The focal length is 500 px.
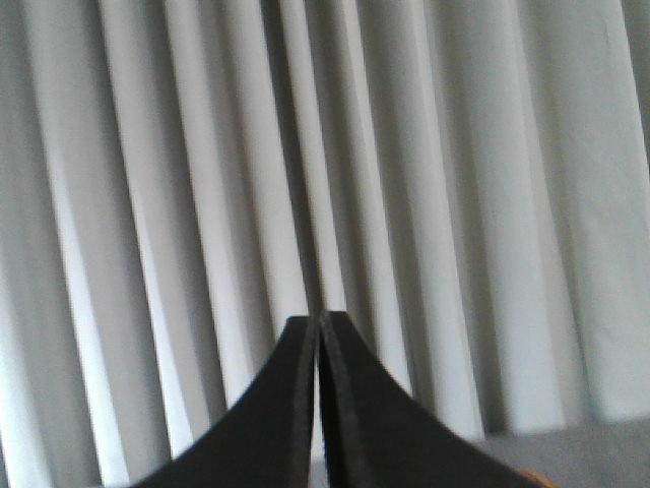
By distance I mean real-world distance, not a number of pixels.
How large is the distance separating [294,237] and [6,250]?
16.59 inches

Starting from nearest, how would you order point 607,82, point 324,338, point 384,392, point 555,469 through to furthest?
1. point 384,392
2. point 324,338
3. point 555,469
4. point 607,82

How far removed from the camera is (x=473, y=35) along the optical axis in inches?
29.13

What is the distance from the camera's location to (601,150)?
0.740 metres

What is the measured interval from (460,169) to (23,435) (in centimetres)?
77.0

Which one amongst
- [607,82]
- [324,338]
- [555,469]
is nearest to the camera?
[324,338]

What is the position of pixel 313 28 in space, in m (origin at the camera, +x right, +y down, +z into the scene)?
(-0.018, -0.290, 0.753)

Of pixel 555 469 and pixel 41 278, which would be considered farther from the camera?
pixel 41 278

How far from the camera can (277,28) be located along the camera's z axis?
748 millimetres

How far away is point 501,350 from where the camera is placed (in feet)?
2.523

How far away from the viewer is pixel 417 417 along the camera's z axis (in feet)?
0.237

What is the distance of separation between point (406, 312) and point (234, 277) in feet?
0.896

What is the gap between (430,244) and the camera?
74.2cm

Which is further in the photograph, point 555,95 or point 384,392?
point 555,95

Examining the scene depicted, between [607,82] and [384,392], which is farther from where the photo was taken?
[607,82]

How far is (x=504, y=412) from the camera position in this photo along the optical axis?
0.778 m

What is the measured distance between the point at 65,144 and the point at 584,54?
75.9 cm

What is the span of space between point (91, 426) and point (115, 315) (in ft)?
0.627

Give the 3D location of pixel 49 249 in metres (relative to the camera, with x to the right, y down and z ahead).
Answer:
(-0.422, 0.043, 0.767)

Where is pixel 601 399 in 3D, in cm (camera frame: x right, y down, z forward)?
(42.5, 27.2, 77.2)

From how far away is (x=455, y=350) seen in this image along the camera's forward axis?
0.748 meters

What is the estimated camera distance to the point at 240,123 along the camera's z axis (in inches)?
29.59

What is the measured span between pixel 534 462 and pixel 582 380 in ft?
0.559
